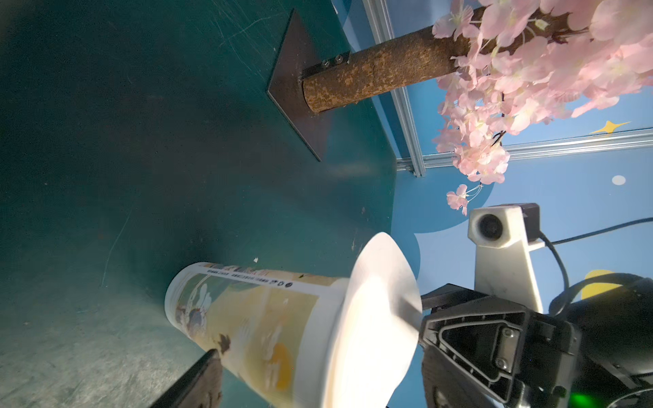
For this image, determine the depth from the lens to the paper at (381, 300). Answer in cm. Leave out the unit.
13.2

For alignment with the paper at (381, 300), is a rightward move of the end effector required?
Yes.

